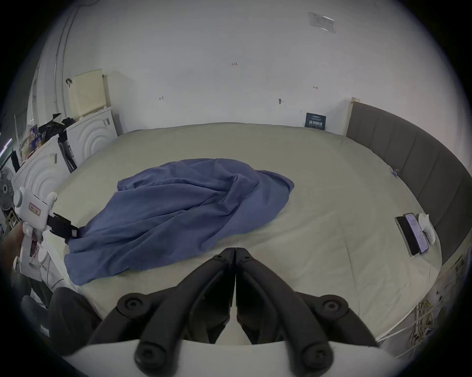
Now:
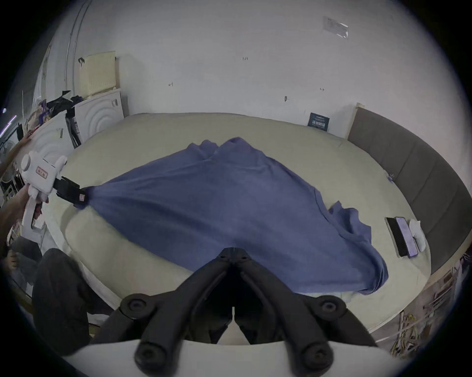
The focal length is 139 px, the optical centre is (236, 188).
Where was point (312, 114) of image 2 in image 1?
[308, 114]
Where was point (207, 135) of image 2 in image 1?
[205, 150]
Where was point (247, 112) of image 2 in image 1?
[242, 119]
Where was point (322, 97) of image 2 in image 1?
[316, 96]
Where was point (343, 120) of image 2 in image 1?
[339, 117]
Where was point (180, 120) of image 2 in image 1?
[174, 135]
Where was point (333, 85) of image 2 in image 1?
[326, 82]
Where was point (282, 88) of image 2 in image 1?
[275, 91]
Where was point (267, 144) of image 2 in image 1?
[268, 153]
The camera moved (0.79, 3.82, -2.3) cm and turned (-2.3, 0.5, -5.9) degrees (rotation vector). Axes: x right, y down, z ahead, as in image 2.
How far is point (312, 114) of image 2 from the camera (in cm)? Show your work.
Same point in image 1: (308, 114)
Lens distortion: too large to triangulate
Estimated depth ≈ 90.0 cm
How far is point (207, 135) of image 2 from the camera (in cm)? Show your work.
Same point in image 1: (205, 150)
Lens distortion: small
Without the rotation = (205, 150) rotated by (2.3, -0.5, 5.9) degrees = (208, 141)
Parallax in y = 141 − 135 = 6 px, too small to triangulate
Estimated depth ≈ 58.3 cm
